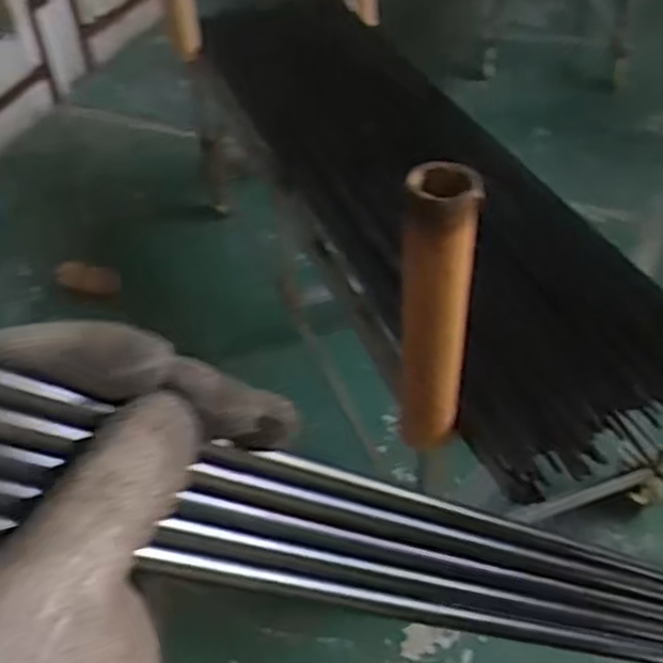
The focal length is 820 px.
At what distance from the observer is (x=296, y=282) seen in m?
2.13

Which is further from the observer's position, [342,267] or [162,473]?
[342,267]

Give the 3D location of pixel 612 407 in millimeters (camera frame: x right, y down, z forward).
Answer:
(487, 131, 1395)

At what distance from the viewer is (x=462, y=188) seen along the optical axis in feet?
3.47

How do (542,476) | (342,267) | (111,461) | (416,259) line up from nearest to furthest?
(111,461)
(416,259)
(542,476)
(342,267)

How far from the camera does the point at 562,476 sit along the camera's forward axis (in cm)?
129.0

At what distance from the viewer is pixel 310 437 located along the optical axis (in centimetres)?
216.5

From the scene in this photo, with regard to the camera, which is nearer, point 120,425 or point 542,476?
point 120,425

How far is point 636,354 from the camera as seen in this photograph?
1.60 meters

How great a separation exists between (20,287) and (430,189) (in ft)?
6.36

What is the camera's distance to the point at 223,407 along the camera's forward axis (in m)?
0.25

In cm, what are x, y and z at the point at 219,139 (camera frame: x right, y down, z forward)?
(-38.1, -65.5, 284.1)

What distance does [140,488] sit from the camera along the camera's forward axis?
0.746 ft

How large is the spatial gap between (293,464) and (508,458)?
1.04m

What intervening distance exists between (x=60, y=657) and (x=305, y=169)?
1.95 meters

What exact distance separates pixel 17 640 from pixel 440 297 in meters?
1.00

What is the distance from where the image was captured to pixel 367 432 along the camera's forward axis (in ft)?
6.76

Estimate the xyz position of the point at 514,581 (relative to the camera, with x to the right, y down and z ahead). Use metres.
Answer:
(0.078, 0.107, 0.343)

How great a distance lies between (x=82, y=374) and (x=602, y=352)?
1313 mm

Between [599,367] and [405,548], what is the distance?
3.886 feet

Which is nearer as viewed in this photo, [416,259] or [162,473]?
[162,473]

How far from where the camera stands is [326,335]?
81.49 inches

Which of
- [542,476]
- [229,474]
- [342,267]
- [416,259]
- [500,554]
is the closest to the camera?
[229,474]
